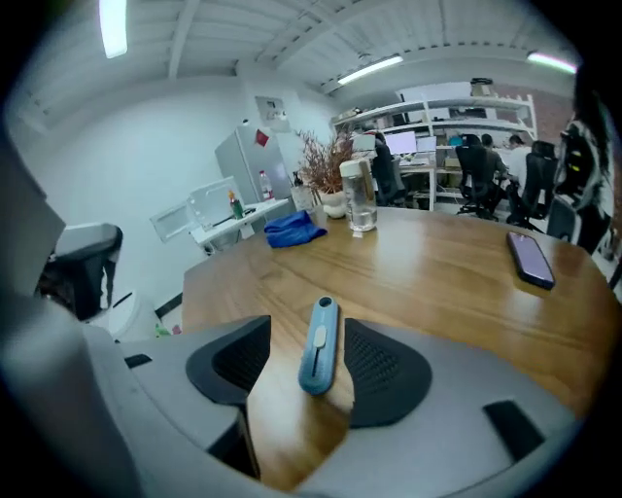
How far from the camera would you say pixel x=350, y=155 is?
[A] 0.353 m
[B] 0.238 m
[C] 0.523 m
A
For this image, is pixel x=266, y=287 less than 0.47 m away from the camera?
[A] Yes
[B] No
A
Of the two, pixel x=202, y=135 and pixel x=328, y=127, which is closest to the camera?
[A] pixel x=202, y=135
[B] pixel x=328, y=127
A
How far does pixel x=215, y=136 lie from the point of view of this shot?
[A] 1.369 m
[B] 0.737 m
A
In terms of distance from the camera, does pixel x=180, y=221 exceed pixel x=270, y=380?
[A] No
[B] Yes
B
